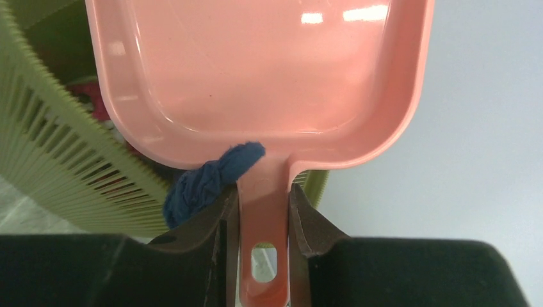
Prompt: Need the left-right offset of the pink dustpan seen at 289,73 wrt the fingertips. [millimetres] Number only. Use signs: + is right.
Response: 12

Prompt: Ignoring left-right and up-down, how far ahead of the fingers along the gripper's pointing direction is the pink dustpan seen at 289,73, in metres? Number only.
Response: 0.043

